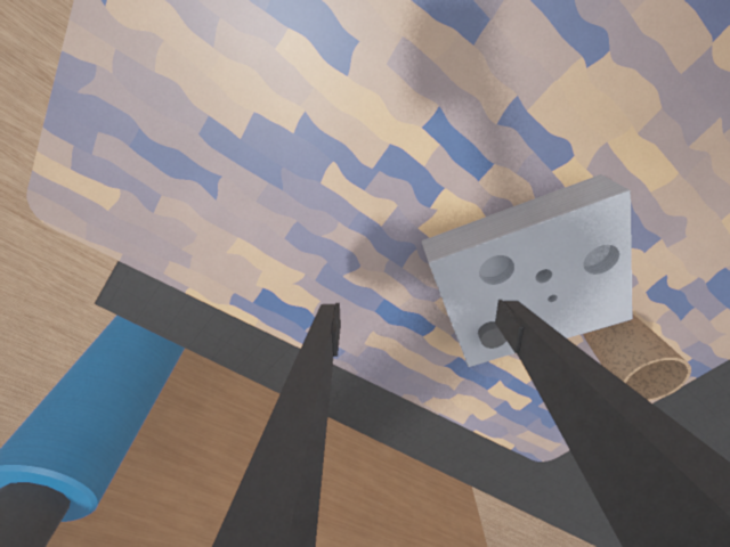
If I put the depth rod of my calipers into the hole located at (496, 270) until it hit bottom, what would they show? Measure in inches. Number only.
0.3
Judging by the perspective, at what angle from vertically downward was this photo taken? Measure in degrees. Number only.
33
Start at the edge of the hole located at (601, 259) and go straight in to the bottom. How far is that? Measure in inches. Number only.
0.3
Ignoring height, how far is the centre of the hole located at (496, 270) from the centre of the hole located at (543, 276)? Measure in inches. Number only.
1.0
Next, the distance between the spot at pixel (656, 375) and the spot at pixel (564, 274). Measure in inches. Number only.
3.8
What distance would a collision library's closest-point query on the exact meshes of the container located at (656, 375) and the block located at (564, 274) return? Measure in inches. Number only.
0.4
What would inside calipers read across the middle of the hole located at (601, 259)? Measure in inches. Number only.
0.7
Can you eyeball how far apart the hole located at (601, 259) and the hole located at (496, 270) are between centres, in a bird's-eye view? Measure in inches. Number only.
2.0
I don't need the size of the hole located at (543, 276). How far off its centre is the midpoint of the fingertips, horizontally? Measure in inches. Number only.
2.7
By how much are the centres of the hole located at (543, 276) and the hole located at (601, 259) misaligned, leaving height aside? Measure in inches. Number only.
1.1
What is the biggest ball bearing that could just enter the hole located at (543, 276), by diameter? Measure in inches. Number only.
0.3
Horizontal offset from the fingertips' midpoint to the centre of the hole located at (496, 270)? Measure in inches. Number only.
1.7
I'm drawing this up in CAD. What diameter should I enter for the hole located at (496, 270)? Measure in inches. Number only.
0.7
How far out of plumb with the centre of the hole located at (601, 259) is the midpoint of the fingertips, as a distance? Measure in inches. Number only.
3.7
